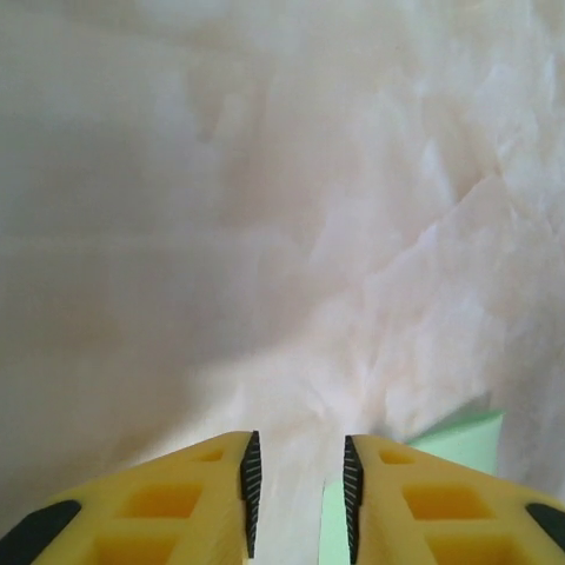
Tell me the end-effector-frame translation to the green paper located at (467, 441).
2.7 in right, then 2.7 in down, then 2.9 in forward
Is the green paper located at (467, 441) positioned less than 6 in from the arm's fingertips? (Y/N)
Y
